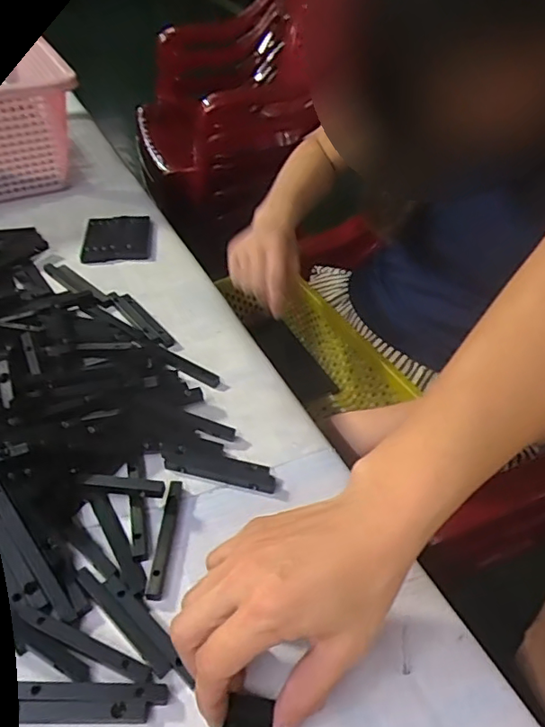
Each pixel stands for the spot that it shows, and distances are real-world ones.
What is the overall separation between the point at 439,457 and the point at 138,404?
0.216 meters

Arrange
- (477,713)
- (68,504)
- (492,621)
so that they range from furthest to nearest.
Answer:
(492,621) → (68,504) → (477,713)

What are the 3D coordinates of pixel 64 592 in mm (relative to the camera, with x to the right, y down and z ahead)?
(-115, 126, 310)

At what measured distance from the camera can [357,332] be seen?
66.2 centimetres

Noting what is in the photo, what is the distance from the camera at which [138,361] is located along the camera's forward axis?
1.414 ft

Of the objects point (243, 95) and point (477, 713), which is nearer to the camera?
point (477, 713)

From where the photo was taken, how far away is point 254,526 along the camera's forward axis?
0.292 m

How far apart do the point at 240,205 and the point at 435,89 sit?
636mm

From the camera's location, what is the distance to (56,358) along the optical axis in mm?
415

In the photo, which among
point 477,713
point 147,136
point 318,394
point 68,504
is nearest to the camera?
point 477,713

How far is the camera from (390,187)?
1.861 ft

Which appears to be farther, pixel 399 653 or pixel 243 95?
pixel 243 95

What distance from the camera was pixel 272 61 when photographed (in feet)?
4.515

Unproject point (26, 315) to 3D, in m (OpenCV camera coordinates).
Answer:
(-0.196, -0.038, 0.449)

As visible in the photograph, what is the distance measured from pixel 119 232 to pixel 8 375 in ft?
0.803

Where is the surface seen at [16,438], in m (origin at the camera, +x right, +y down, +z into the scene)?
(-0.160, 0.047, 0.354)

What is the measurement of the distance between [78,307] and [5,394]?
13.3 centimetres

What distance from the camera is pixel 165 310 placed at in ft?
1.654

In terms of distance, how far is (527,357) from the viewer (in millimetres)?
262

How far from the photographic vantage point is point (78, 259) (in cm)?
54.6

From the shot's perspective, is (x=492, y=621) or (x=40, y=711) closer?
(x=40, y=711)

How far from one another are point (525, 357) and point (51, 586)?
274 mm

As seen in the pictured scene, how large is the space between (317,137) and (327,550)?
575mm
